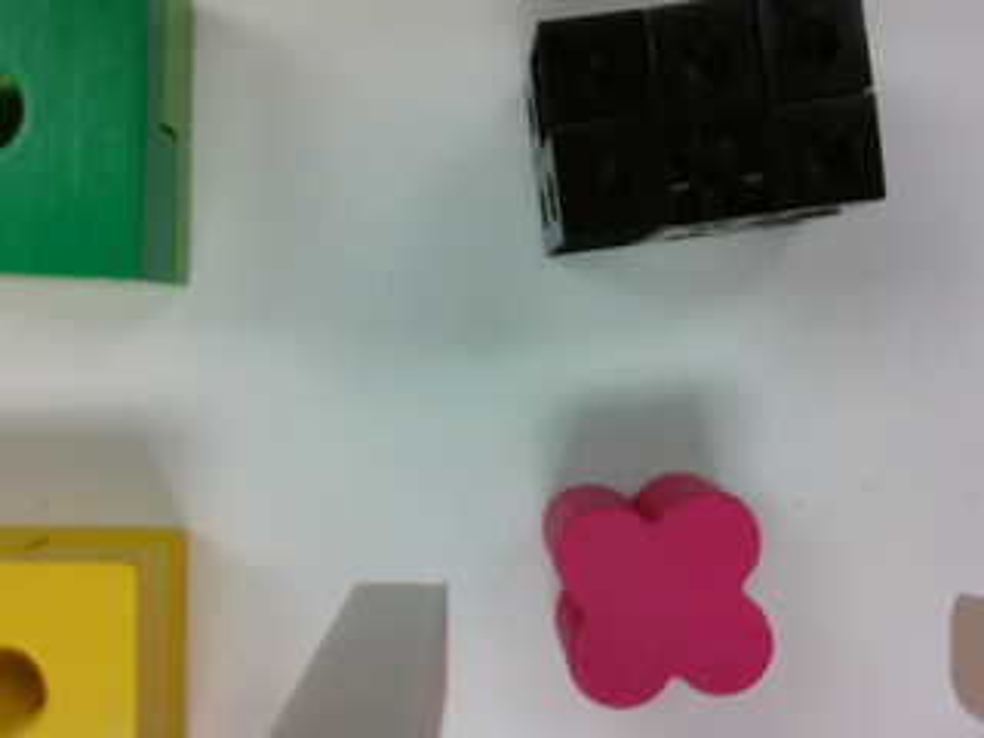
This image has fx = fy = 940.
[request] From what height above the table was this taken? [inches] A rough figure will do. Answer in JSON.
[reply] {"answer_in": 8}
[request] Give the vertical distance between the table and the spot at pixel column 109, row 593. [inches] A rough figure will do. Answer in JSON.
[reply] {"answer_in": 1}
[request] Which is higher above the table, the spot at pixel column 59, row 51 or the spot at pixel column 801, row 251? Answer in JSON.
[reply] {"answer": "spot at pixel column 59, row 51"}
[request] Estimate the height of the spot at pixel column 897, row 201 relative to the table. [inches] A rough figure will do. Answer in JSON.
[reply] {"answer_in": 0}
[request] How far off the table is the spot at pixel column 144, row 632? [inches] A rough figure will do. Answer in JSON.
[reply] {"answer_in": 1}
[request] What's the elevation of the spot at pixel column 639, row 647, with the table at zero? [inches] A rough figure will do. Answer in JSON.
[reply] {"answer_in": 1}
